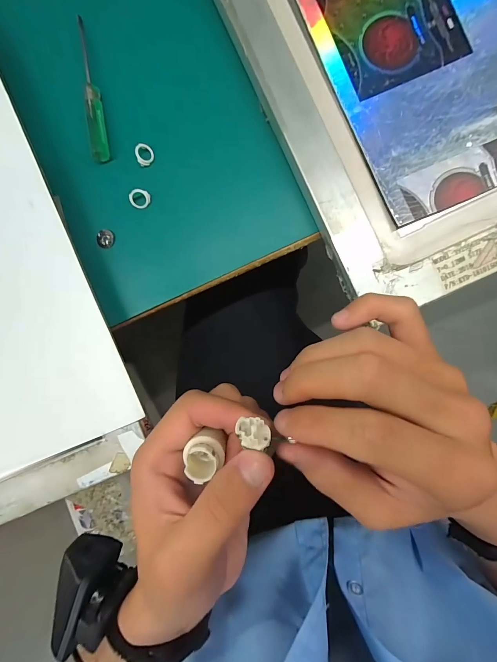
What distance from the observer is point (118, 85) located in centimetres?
24.9

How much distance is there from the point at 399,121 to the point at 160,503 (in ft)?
1.01

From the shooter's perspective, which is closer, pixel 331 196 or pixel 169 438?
pixel 169 438

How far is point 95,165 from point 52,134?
5.5 centimetres

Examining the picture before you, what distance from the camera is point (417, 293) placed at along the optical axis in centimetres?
21.3

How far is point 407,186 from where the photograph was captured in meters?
0.23

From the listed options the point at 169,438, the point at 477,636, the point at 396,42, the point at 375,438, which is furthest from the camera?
the point at 396,42

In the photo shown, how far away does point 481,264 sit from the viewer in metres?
0.21

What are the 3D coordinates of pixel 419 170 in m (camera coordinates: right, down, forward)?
(0.131, -0.122, 0.229)

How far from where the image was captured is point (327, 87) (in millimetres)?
236

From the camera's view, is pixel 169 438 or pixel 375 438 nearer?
pixel 375 438

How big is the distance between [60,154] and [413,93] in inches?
11.45

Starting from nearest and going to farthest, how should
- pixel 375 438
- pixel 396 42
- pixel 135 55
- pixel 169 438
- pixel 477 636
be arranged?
1. pixel 375 438
2. pixel 169 438
3. pixel 477 636
4. pixel 396 42
5. pixel 135 55

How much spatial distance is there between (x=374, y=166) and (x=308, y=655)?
1.032ft

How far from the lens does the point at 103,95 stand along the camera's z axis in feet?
0.80

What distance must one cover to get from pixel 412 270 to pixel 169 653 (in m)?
0.29

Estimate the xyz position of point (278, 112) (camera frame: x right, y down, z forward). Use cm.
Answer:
(2.2, -16.0, 22.0)

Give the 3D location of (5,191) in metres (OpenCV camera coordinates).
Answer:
(-0.374, -0.214, 0.462)

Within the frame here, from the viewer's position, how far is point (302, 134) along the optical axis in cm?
21.9

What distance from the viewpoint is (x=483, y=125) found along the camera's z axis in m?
0.23

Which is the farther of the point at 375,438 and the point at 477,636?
the point at 477,636

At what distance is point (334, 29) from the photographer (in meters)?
0.24

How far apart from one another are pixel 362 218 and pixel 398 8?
0.575 feet
